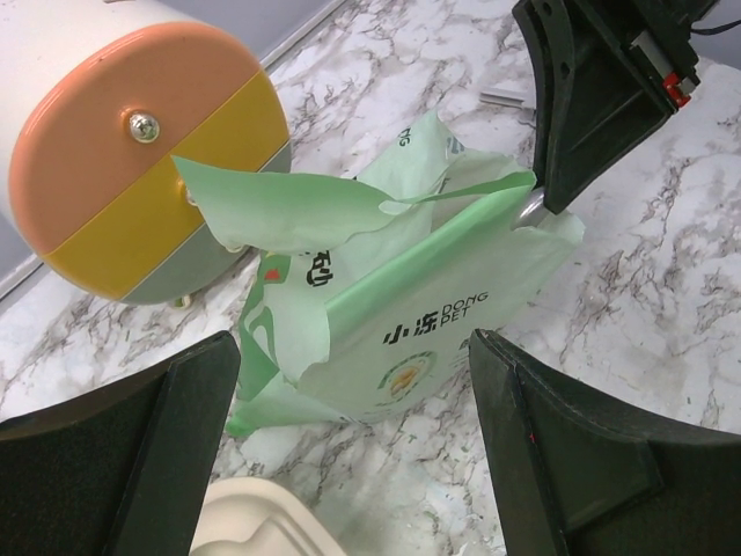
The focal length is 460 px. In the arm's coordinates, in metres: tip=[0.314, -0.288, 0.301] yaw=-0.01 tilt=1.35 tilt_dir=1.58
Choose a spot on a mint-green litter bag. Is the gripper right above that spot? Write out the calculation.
Mint-green litter bag: at (343, 261)
Where the gripper would land: (404, 450)
Offset right in the image ~ -0.019 m
Offset up in the image ~ 0.076 m
Image right, in the arm's axes = (cos(yaw), sin(yaw)) = (cos(-0.01), sin(-0.01)) = (1.000, -0.010)
Image up, in the arm's axes = (-sin(yaw), cos(yaw)) = (0.010, 1.000)
Move = offset right * image right + offset up * image up = -0.019 * (1.000, -0.010) + 0.076 * (0.010, 1.000) = (-0.018, 0.076) m
New position = tip + move = (0.314, -0.288) + (-0.018, 0.076) = (0.296, -0.212) m
Length of the move = sqrt((-0.018)**2 + 0.076**2) = 0.078 m
Lined up (within 0.02 m)? 0.078 >= 0.02, so no
